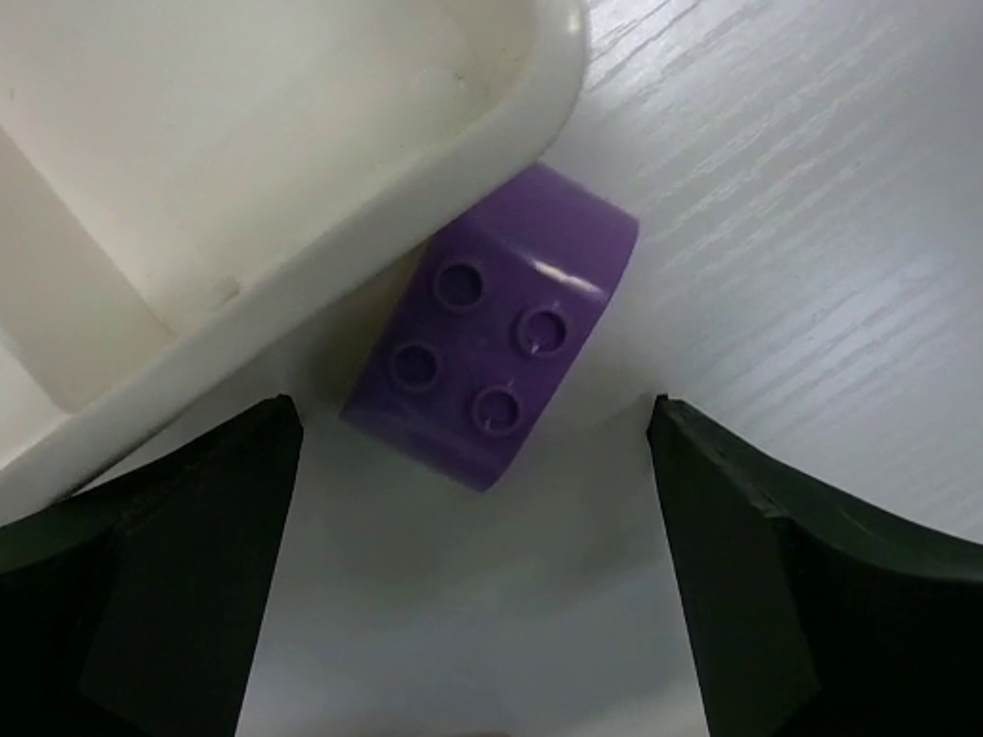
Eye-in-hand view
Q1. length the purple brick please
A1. Probably 2 inches.

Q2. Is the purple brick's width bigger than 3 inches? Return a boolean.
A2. False

